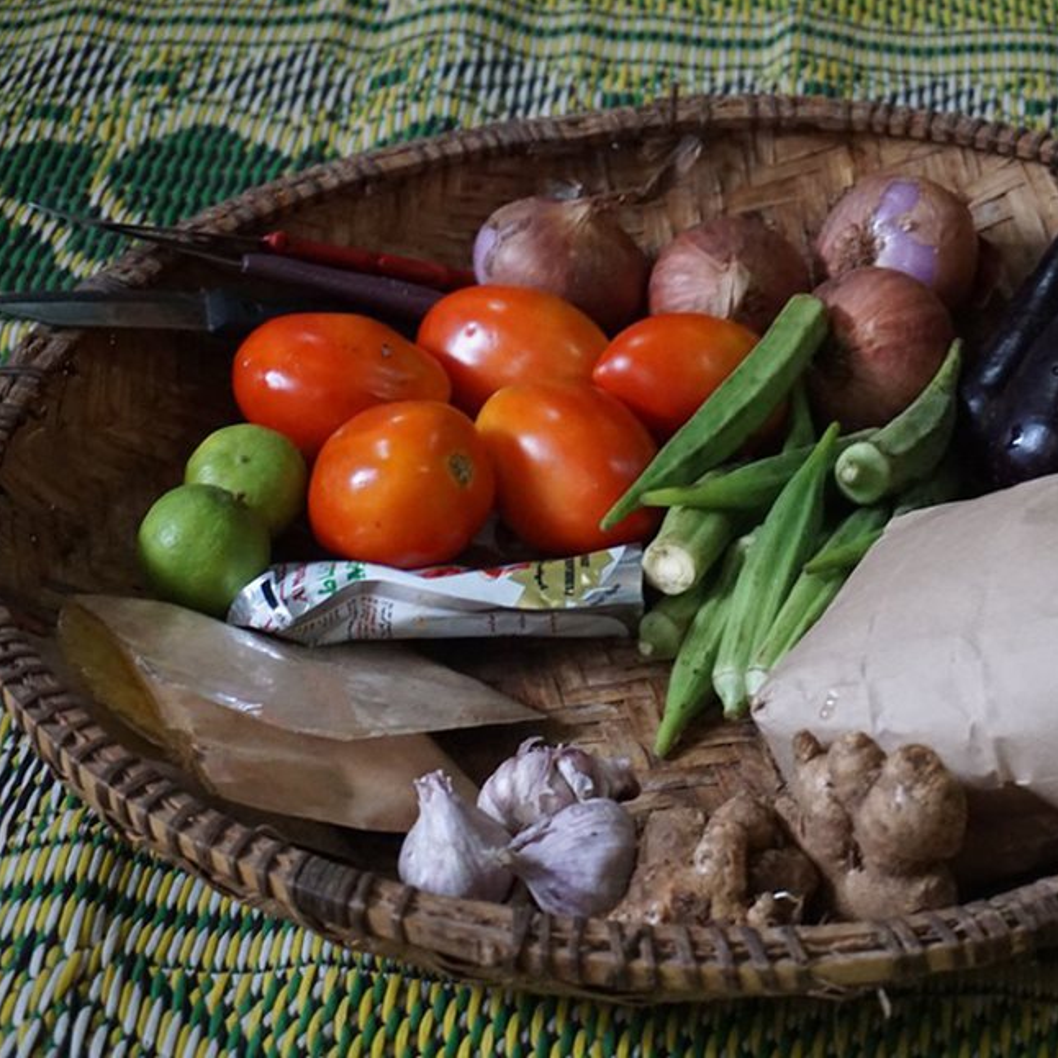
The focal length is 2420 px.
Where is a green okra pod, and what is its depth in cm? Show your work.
Pixel: (734, 405)
Edges: (605, 529), (824, 311)
Apparent size = sqrt((824 - 605)^2 + (529 - 311)^2) = 309 px
Real size: about 10.8 cm
Distance from the camera = focal length * real size / apparent size = 2420 * 10.8 / 309 = 84.6 cm
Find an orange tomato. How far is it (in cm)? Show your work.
Pixel: (328, 374)
Edges: (233, 382), (439, 364)
Apparent size = sqrt((439 - 233)^2 + (382 - 364)^2) = 207 px
Real size: about 7.2 cm
Distance from the camera = focal length * real size / apparent size = 2420 * 7.2 / 207 = 84.2 cm
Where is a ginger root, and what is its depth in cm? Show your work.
Pixel: (718, 868)
Edges: (634, 872), (811, 865)
Apparent size = sqrt((811 - 634)^2 + (872 - 865)^2) = 177 px
Real size: about 5.1 cm
Distance from the camera = focal length * real size / apparent size = 2420 * 5.1 / 177 = 69.7 cm
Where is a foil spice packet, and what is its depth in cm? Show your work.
Pixel: (446, 600)
Edges: (230, 606), (642, 593)
Apparent size = sqrt((642 - 230)^2 + (606 - 593)^2) = 412 px
Real size: about 13.8 cm
Distance from the camera = focal length * real size / apparent size = 2420 * 13.8 / 412 = 81.1 cm
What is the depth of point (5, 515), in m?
0.784
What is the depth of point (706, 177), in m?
0.948
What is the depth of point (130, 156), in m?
1.046
